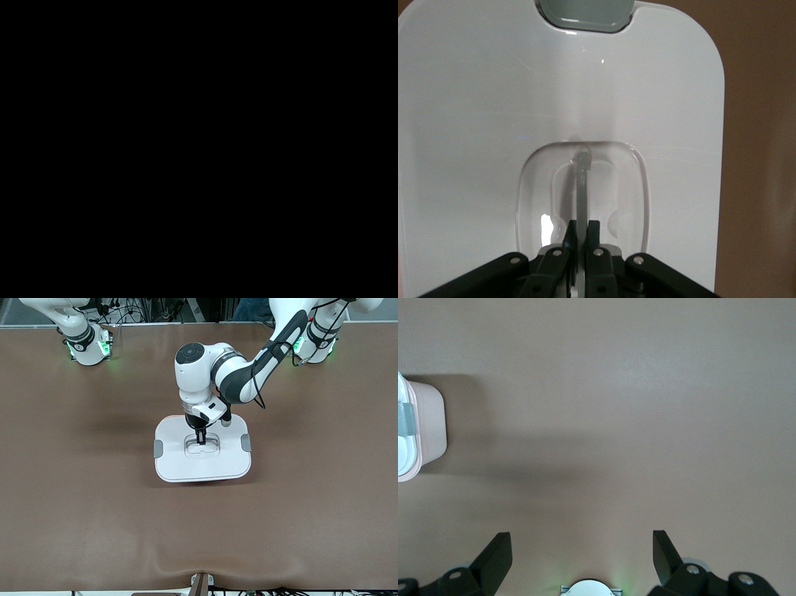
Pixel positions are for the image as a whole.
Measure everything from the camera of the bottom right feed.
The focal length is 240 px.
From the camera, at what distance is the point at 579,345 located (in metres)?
0.588

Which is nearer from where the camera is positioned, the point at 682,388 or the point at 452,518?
the point at 682,388

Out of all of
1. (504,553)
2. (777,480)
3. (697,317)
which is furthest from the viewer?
(777,480)

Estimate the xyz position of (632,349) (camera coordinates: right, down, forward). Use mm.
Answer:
(82, -240, 586)

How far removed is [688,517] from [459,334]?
0.767 m

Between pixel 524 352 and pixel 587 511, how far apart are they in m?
0.452

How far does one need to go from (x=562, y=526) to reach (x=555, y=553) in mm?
93

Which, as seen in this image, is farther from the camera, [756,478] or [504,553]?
[756,478]

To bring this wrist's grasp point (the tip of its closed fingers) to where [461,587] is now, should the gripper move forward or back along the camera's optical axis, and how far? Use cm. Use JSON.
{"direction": "back", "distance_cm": 6.8}

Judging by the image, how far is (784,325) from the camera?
0.565 meters

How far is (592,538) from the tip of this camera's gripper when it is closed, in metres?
0.566

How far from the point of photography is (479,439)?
644 mm

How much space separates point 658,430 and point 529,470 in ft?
1.191

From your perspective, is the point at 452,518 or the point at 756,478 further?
the point at 452,518

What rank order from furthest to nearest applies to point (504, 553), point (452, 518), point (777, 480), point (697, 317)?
point (452, 518) → point (777, 480) → point (697, 317) → point (504, 553)

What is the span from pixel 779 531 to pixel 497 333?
0.921m

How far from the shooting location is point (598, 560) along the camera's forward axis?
70.8 centimetres

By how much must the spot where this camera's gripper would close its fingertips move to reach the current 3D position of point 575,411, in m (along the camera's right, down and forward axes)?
(-0.048, -0.153, 0.457)

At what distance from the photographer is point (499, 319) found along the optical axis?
0.581 meters

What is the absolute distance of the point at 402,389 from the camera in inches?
18.73

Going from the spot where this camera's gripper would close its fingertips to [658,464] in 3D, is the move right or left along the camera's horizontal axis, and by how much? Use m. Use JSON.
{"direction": "right", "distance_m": 0.172}

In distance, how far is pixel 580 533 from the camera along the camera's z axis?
0.691 meters

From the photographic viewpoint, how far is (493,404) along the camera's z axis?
24.56 inches

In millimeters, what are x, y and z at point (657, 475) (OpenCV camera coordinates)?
(159, 74, 649)

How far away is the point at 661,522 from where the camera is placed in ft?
2.221

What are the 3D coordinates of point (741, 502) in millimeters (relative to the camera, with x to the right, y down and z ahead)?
(394, 151, 657)

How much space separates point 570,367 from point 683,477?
41.2cm
